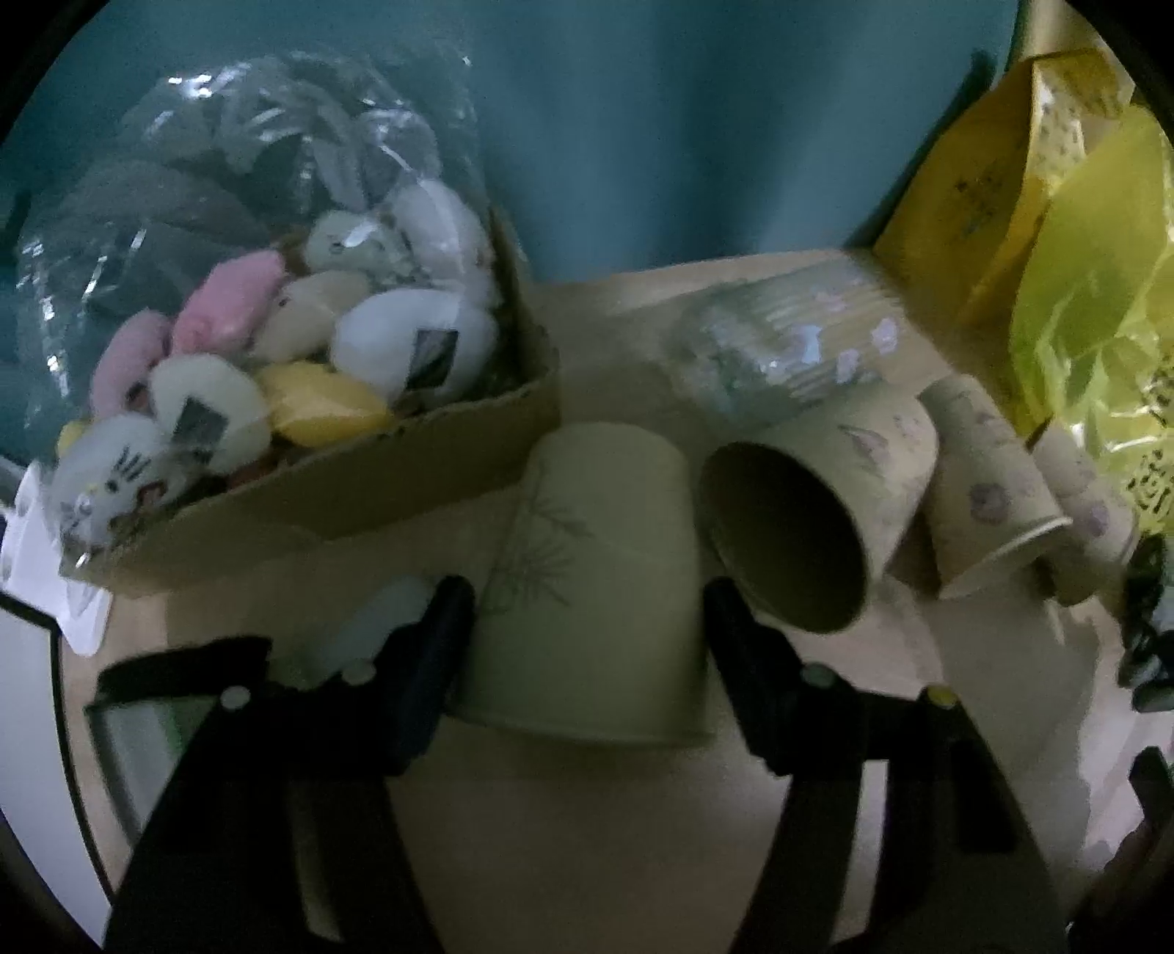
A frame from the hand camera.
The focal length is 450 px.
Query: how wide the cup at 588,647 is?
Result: My estimate is 0.053 metres.
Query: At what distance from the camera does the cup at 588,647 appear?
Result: Around 0.089 metres.
